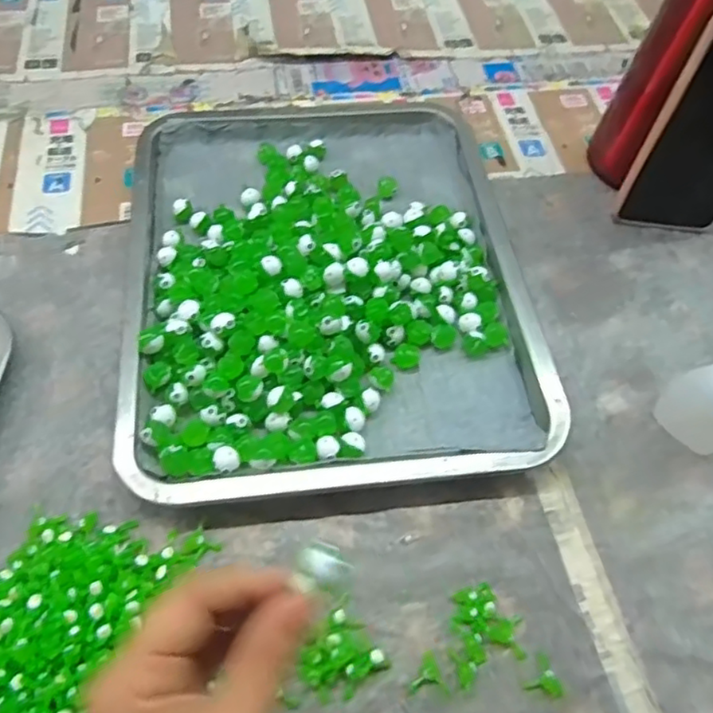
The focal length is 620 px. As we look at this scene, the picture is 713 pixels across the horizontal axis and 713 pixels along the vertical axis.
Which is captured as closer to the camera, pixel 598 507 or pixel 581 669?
pixel 581 669

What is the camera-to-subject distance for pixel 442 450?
0.365m

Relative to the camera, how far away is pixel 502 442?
1.246ft

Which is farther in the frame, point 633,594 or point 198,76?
point 198,76

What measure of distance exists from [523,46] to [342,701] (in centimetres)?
56.3

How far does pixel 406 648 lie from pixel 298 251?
0.236 meters

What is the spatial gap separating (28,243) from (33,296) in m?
0.049

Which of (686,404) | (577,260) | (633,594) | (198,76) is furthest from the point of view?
(198,76)

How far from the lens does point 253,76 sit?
52.8 centimetres

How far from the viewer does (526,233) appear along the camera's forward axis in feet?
1.539

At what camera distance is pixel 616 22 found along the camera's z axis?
1.987 ft

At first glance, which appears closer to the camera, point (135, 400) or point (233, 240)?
point (135, 400)

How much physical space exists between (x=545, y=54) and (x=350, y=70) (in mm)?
192

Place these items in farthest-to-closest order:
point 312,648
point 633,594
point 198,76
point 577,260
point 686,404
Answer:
point 198,76
point 577,260
point 686,404
point 633,594
point 312,648

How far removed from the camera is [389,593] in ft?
1.119

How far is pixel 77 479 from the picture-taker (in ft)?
1.142

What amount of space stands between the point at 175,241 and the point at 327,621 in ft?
0.849

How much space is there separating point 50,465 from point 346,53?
1.395 feet

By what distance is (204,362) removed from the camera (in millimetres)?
374

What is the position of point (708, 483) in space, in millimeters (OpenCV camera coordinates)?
(208, 74, 385)

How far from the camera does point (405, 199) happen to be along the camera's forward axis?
474 millimetres

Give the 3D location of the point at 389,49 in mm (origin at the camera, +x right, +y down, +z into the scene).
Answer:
(30, -285, 555)

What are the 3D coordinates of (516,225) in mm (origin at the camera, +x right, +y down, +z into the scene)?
(121, -101, 471)
